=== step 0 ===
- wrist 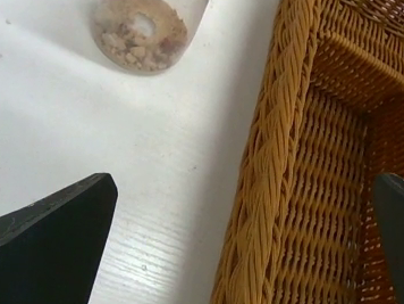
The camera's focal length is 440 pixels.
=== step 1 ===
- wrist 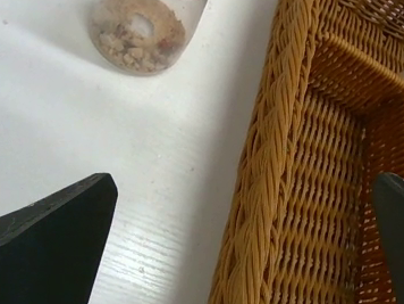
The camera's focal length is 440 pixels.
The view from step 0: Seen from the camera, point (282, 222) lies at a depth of 227 millimetres.
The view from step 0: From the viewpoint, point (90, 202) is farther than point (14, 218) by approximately 27 millimetres.
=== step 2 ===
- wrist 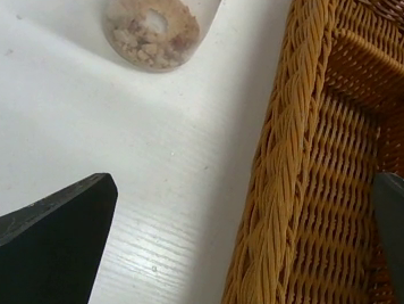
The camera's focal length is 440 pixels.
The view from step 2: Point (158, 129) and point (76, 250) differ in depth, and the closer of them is point (76, 250).
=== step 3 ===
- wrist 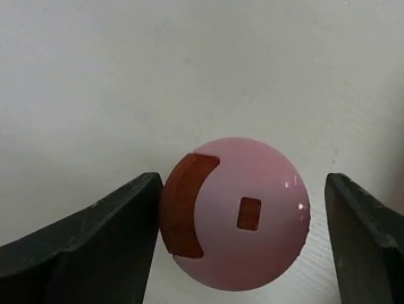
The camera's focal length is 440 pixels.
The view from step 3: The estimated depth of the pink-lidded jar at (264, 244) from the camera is 134 millimetres.
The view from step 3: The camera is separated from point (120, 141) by 249 millimetres.
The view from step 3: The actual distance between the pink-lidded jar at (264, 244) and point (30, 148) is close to 162 millimetres.
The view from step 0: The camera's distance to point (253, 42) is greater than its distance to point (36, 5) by 63 millimetres.
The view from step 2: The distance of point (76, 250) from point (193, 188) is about 149 millimetres.
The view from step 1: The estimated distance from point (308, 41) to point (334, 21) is 116 millimetres.
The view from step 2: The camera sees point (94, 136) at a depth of 262 millimetres.
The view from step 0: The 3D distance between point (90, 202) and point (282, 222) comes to 120 millimetres.
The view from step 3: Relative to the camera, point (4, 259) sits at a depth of 83 millimetres.
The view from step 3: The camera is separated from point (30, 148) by 249 millimetres.
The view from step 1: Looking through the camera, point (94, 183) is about 141 millimetres away.
